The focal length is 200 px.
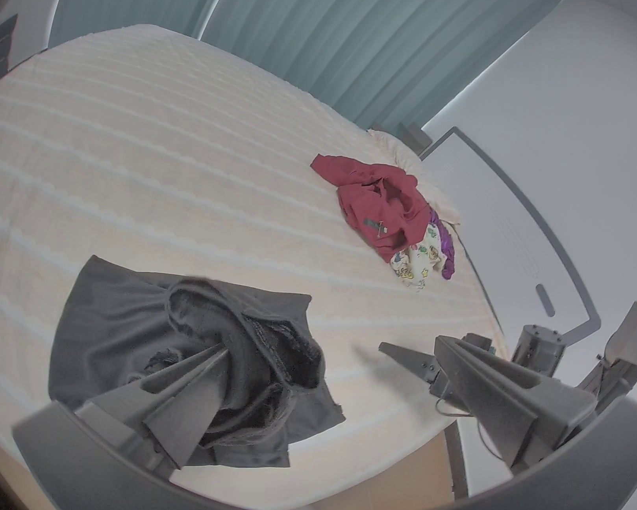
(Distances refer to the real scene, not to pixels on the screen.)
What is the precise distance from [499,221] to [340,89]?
4.481ft

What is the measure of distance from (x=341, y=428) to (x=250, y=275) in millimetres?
238

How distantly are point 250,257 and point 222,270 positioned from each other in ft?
0.151

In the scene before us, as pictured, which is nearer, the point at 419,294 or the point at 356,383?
the point at 356,383

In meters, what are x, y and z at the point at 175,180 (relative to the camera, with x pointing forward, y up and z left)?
(0.272, 0.111, 0.224)

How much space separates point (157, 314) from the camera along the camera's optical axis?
0.553 feet

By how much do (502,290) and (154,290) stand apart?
119.4 cm

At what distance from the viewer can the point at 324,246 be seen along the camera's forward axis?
0.386 meters

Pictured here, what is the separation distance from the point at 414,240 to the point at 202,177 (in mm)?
472

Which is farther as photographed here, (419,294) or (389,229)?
(419,294)

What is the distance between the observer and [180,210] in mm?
258

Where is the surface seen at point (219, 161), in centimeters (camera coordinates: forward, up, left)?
(34.4, 17.2, 18.9)

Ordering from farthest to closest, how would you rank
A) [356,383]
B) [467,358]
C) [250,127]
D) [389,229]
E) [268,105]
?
[268,105] > [250,127] > [389,229] > [356,383] > [467,358]

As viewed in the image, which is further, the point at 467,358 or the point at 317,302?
the point at 317,302

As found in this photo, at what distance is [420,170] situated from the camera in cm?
104.8

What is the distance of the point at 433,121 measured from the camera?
1.402 metres

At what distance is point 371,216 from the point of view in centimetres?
43.6

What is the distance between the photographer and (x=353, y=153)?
77.4 centimetres

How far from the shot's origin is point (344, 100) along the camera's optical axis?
127.9cm

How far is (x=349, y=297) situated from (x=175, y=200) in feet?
1.040

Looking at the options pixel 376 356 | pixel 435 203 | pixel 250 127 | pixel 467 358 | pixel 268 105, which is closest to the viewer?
pixel 467 358

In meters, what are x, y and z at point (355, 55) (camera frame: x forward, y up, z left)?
(0.987, 1.331, -0.217)

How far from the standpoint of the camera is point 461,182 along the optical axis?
3.543 feet
